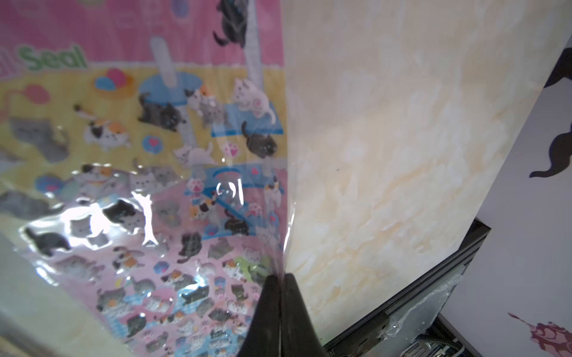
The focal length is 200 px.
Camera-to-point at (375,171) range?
Looks like 12.9 centimeters.

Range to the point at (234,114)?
Depth: 7.2 centimeters.

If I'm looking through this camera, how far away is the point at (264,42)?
6.8 centimeters or so.

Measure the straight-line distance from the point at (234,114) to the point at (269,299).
Best guess: 6.2 centimeters.

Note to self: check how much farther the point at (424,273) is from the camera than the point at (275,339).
22.1 centimeters, approximately.

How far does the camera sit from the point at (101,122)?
5.9 centimeters or so.

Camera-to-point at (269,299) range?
6.9 centimeters or so.

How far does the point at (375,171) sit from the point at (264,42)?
Looks like 9.9 centimeters.

